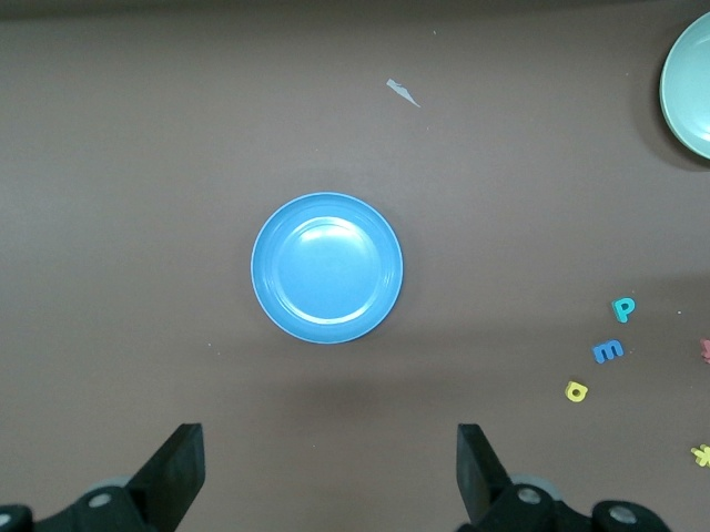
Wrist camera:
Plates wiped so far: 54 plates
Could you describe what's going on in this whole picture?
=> A camera looks down on a plain grey-brown surface with a blue plate near the middle and part of a pale turquoise dish at the top right. A few small, colourful letter-like pieces are scattered on the right side. Two dark gripper fingers reach in from the bottom edge.
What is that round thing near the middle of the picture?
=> It is a blue plate.
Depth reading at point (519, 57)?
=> ~560mm
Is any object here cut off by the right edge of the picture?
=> Yes, there is.
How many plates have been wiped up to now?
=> 54 plates
